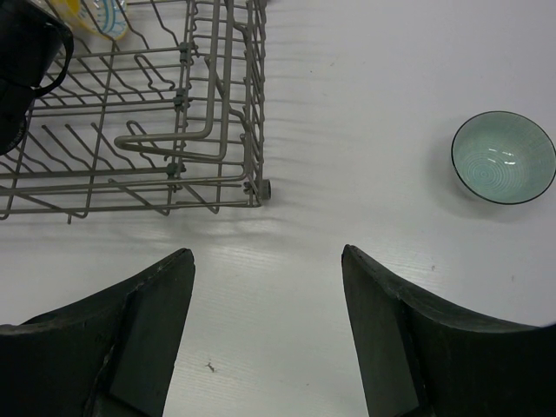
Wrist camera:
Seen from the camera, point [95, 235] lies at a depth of 46 centimetres.
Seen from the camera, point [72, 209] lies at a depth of 41 centimetres.
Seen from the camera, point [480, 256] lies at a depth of 41 centimetres.
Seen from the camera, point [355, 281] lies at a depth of 12 centimetres.
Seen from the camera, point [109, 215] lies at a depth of 46 centimetres.
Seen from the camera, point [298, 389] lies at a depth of 39 centimetres.
